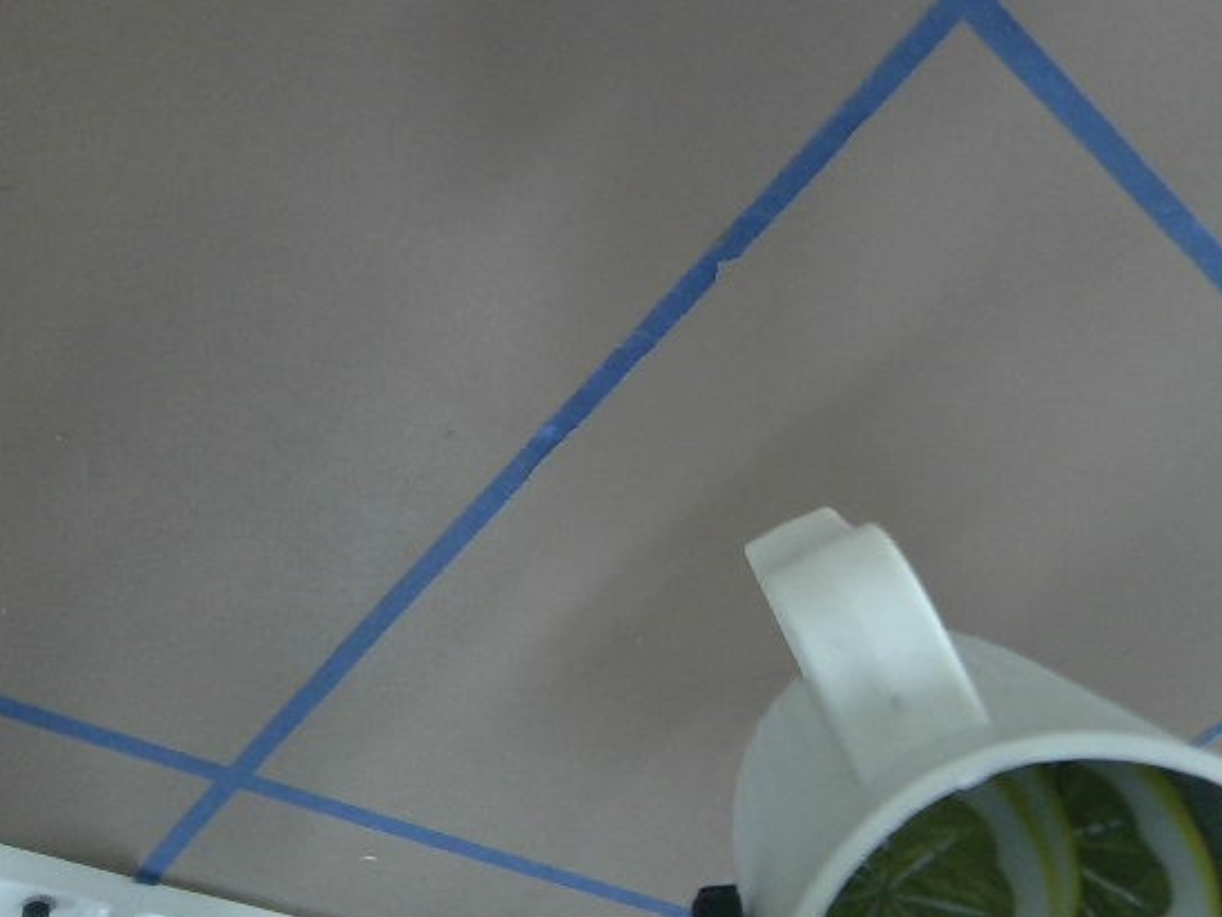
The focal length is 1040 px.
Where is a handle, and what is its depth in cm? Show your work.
Pixel: (870, 645)
Edges: (798, 666), (928, 602)
Size in pixels = sqrt((928 - 798)^2 + (666 - 602)^2) = 145 px
Actual size: about 1.7 cm
Depth = focal length * actual size / size in pixels = 1040 * 1.7 / 145 = 12.2 cm
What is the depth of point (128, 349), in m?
0.30
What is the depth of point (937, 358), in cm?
35.6
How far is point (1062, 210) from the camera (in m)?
0.33
